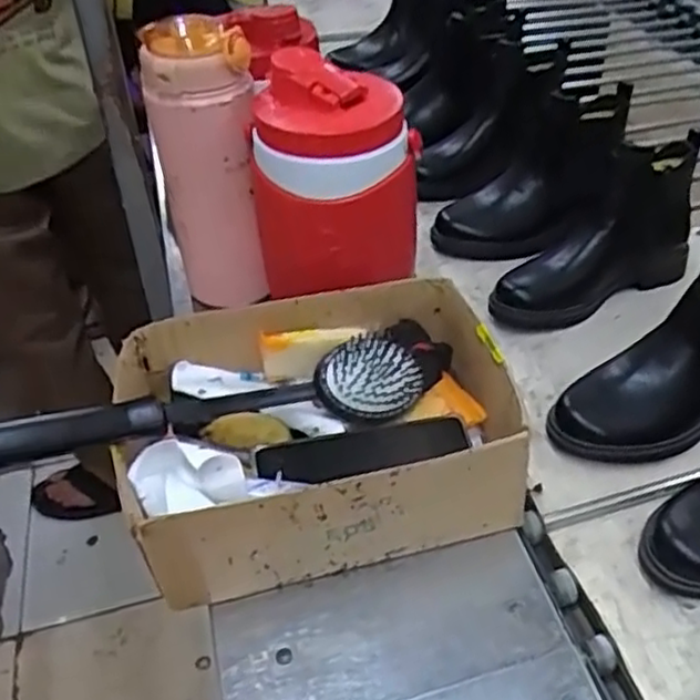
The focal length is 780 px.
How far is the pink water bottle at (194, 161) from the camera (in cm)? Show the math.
Edges: (189, 14), (225, 308)
Real span ≈ 27.7 cm
Span in the image = √((225 − 189)² + (308 − 14)²) = 296 px
Depth = focal length × real span ÷ span in the image = 780 × 27.7 ÷ 296 = 73.0 cm
